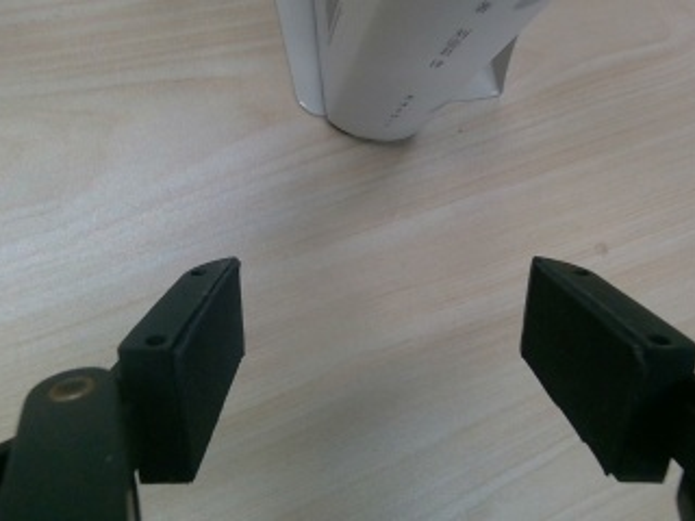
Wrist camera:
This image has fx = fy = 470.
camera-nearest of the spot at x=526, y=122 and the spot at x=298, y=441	the spot at x=298, y=441
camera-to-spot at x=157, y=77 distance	16 centimeters
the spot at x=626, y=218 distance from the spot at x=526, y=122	6 centimeters
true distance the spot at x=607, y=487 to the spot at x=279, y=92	20 centimeters
